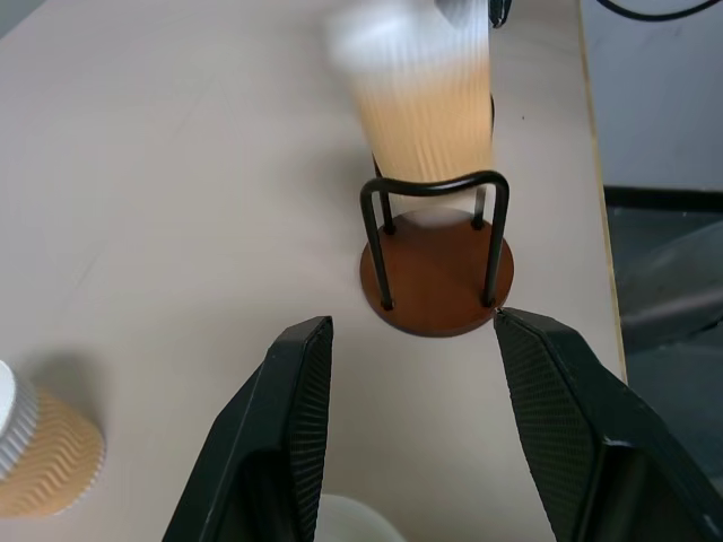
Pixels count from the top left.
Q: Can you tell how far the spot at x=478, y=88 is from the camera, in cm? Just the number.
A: 19.8
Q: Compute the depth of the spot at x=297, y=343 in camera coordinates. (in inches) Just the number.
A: 3.2
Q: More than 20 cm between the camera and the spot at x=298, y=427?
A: No
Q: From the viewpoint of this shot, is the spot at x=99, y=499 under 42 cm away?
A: Yes
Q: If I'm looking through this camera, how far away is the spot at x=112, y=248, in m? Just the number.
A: 0.351
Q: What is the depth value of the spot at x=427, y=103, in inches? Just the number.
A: 7.6
